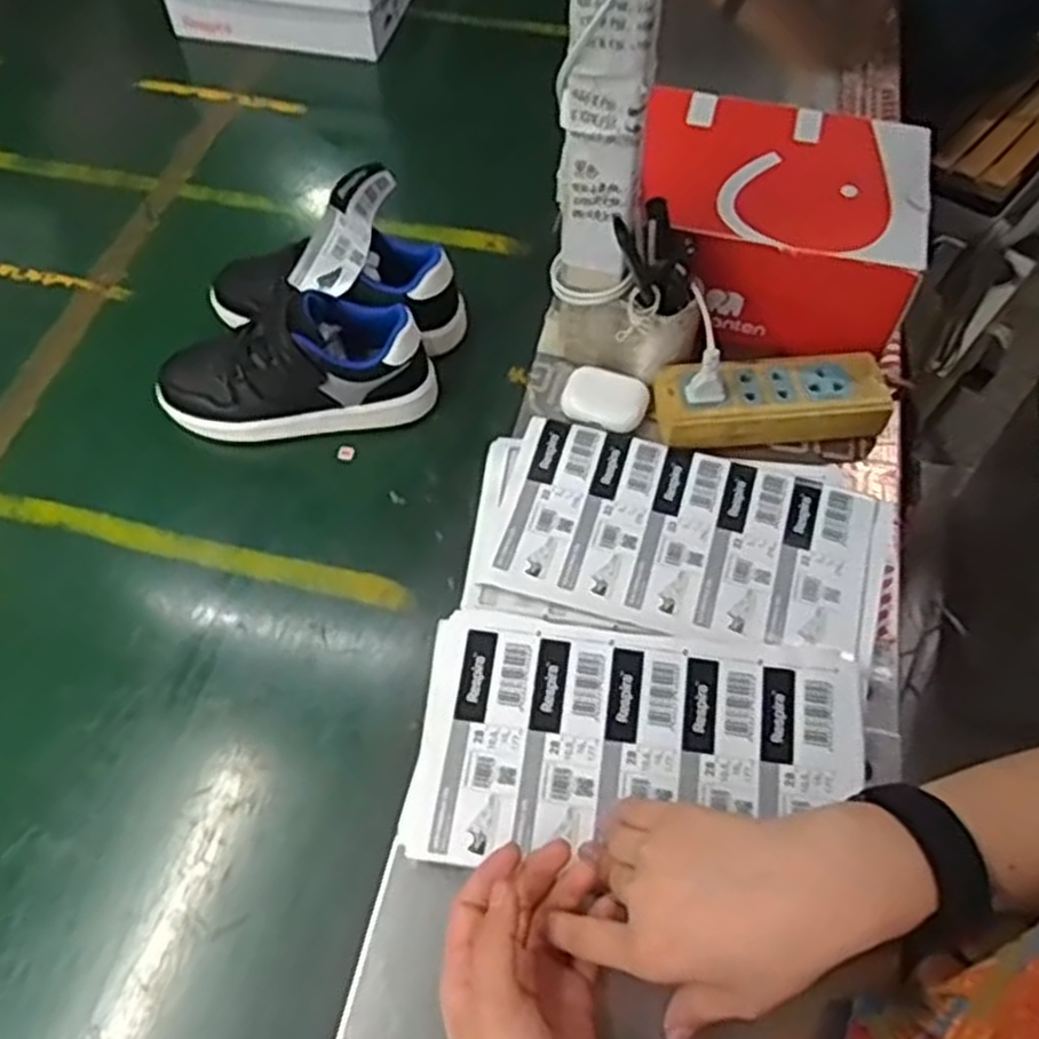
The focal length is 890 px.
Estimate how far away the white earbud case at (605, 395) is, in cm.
62.9
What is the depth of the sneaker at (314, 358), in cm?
64.2
